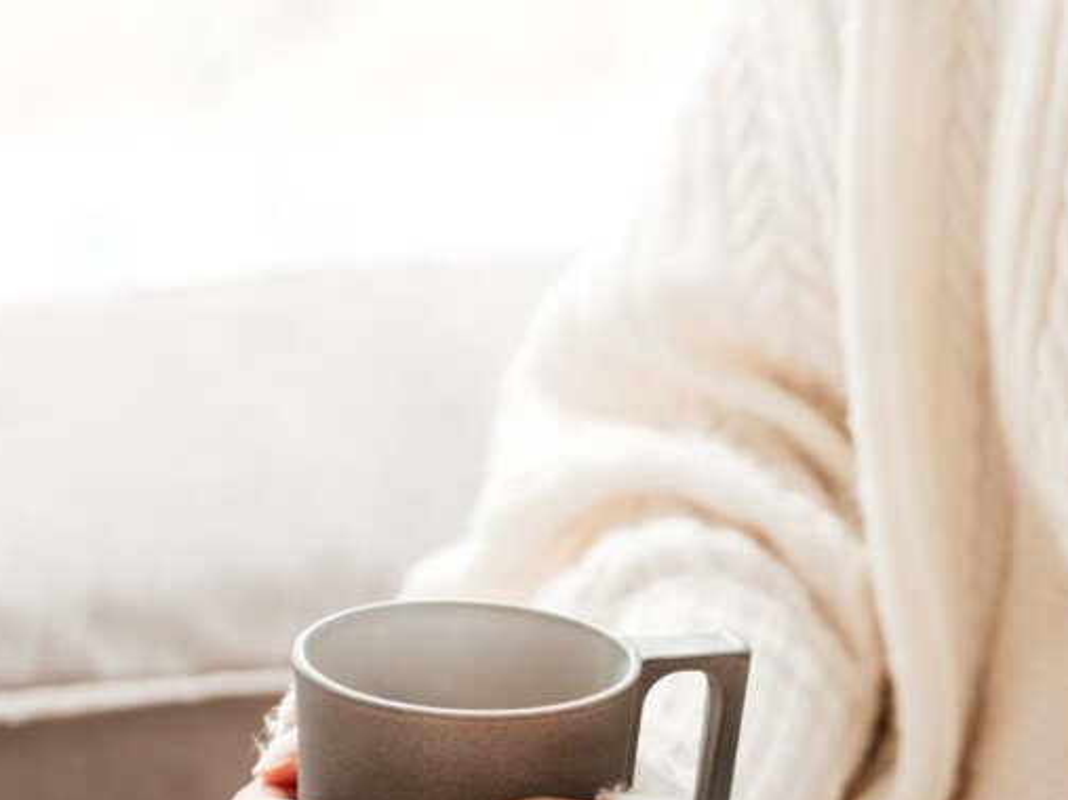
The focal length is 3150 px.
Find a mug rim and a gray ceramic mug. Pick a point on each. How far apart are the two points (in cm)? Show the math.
Mug rim: at (458, 712), depth ≈ 74.6 cm
Gray ceramic mug: at (483, 723), depth ≈ 75.0 cm
Difference across the image ≈ 0.6 cm
Depth difference = 75.0 - 74.6 = 0.4 cm
Straight-line distance = √(difference across the image² + depth difference²) = √(0.6² + 0.4²) = 0.7 cm
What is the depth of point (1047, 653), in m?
1.058
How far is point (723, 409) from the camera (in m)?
1.041
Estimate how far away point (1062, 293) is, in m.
0.988
